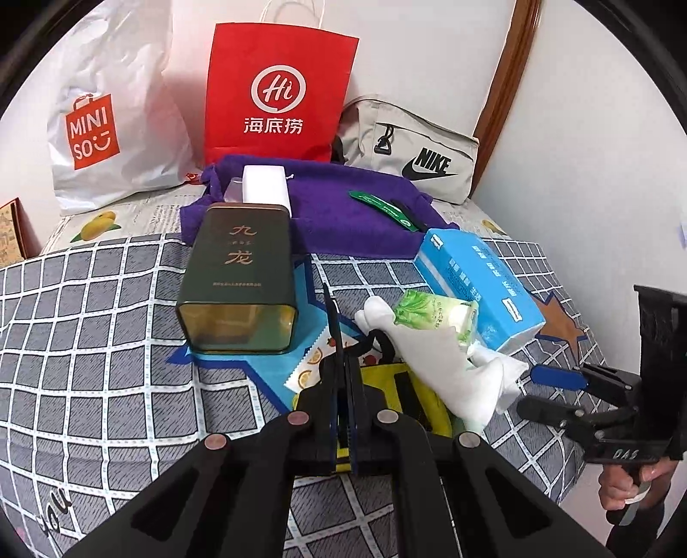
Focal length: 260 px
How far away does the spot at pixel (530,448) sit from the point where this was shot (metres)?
Close to 0.17 metres.
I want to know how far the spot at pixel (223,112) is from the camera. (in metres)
It's roughly 0.31 metres from the lens.
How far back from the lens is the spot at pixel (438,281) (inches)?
About 11 inches.
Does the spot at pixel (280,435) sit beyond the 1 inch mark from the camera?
Yes
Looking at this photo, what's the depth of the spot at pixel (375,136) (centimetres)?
It's about 43 centimetres away.
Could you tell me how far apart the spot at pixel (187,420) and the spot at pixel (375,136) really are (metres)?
roughly 0.51 metres
